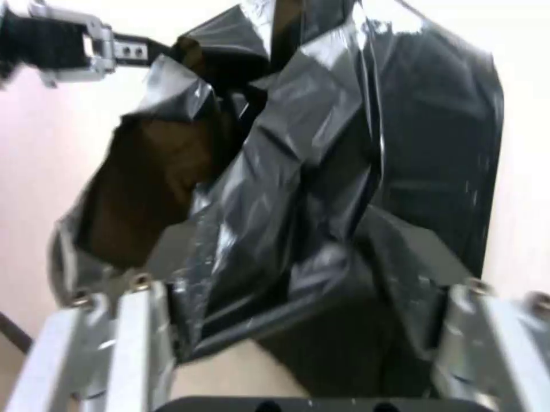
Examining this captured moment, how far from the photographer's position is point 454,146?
0.240 metres

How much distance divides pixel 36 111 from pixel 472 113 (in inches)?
32.36

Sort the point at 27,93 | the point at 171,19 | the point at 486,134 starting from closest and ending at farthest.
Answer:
the point at 486,134
the point at 171,19
the point at 27,93

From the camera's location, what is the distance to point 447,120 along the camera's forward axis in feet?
0.786

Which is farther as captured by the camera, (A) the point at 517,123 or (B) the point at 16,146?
(B) the point at 16,146

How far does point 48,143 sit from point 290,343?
647 mm

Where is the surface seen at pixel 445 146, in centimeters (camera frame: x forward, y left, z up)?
(24.1, -14.8, 4.0)

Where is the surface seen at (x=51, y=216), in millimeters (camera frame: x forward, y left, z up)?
(660, 540, -16)

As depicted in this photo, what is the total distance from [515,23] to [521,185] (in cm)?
11.4

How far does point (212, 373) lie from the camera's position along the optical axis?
518 mm

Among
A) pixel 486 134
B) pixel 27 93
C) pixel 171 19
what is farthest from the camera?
pixel 27 93

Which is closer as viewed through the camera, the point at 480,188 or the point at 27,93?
the point at 480,188

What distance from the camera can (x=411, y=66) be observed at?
0.242 metres

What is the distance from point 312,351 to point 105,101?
49.8cm

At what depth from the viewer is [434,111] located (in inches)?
9.47

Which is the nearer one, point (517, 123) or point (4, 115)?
point (517, 123)

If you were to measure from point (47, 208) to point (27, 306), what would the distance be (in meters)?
0.274

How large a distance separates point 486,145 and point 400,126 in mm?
73

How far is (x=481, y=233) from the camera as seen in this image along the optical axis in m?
0.244

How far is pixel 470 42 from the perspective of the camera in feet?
0.884

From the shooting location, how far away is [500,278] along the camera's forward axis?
0.288 m

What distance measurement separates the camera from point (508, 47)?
25.8 centimetres

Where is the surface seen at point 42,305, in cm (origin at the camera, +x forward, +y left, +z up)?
(73.3, 62.5, -19.7)
